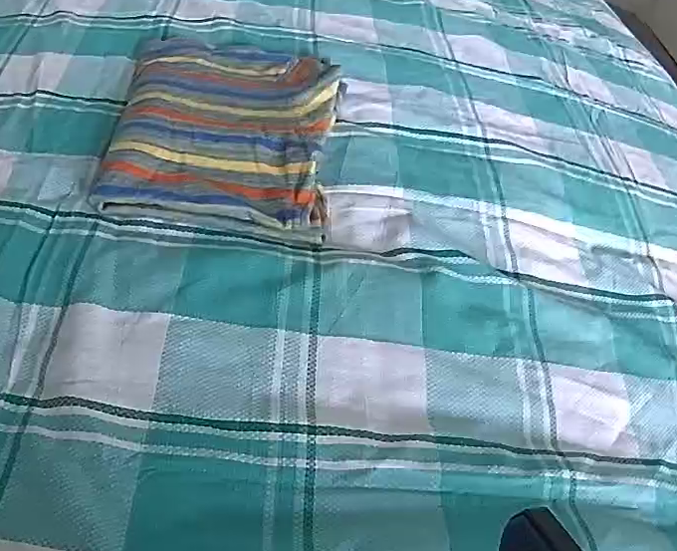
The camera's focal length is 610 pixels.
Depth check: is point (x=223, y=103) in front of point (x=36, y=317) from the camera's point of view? no
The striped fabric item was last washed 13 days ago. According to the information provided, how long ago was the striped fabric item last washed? 13 days ago
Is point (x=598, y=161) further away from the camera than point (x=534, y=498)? yes
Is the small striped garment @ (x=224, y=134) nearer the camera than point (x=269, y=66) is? yes
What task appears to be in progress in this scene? Folding laundry
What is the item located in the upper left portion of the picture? It is a folded piece of fabric with multicoloured stripes.
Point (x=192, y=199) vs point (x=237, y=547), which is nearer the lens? point (x=237, y=547)
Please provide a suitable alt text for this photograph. A neatly folded striped cloth rests on a green and white plaid bed covering.
